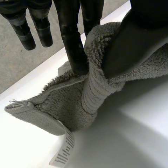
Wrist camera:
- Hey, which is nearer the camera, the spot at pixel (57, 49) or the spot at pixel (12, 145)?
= spot at pixel (12, 145)
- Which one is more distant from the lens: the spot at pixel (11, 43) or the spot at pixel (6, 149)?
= spot at pixel (11, 43)
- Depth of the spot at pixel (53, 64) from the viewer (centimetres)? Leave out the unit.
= 58.2
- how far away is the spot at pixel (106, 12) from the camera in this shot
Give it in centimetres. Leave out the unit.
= 79.3
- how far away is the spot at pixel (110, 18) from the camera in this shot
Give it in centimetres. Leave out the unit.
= 71.2
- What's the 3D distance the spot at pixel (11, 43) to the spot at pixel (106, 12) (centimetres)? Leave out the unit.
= 53.9
